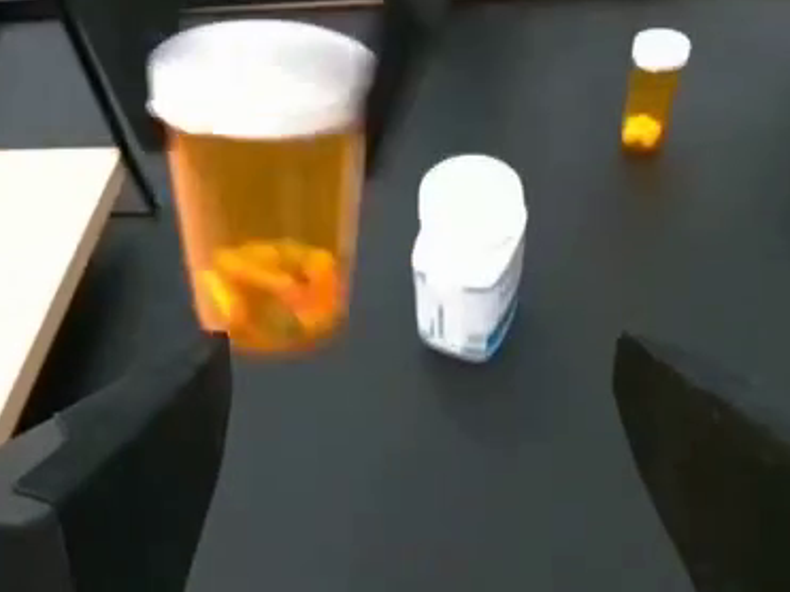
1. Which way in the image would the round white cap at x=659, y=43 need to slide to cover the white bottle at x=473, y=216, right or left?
left
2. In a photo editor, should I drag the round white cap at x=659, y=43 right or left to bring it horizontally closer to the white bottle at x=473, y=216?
left
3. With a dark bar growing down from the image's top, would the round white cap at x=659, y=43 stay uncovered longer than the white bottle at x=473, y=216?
no
